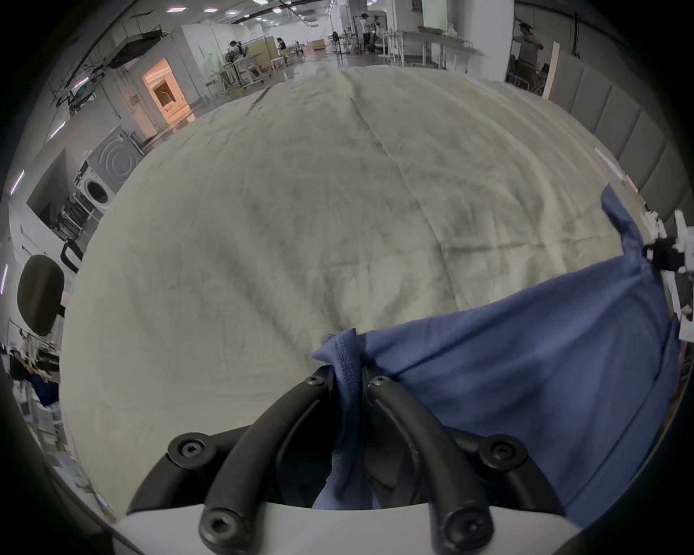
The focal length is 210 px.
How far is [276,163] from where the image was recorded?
180 mm

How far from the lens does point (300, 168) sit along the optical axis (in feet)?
0.557

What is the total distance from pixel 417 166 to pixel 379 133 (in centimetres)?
7.0

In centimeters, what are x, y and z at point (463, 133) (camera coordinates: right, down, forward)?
(13.9, -17.4, 18.0)

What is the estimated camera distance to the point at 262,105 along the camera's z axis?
309 millimetres

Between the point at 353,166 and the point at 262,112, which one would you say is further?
the point at 262,112

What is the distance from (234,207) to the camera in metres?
0.160

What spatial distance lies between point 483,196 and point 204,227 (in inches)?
9.63

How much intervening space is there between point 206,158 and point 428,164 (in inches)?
12.13

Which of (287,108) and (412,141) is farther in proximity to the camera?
(287,108)

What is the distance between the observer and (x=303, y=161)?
17.5 centimetres

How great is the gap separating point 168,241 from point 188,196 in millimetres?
70

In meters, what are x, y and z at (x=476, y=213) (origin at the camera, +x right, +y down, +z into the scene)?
(0.097, -0.049, 0.129)

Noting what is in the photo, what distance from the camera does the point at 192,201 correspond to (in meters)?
0.180

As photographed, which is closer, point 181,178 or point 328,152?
point 328,152

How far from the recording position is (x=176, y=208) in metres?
0.184

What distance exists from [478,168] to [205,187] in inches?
11.47

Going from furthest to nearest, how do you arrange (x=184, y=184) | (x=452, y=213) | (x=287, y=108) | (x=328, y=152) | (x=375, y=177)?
1. (x=287, y=108)
2. (x=184, y=184)
3. (x=328, y=152)
4. (x=375, y=177)
5. (x=452, y=213)

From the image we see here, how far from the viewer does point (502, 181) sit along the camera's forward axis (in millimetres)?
143

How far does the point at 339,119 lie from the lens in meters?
0.211

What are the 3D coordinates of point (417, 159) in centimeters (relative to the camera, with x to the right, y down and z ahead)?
(6.4, -10.8, 16.0)

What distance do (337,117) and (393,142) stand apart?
10.3 cm

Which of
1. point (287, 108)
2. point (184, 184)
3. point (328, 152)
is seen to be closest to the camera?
point (328, 152)
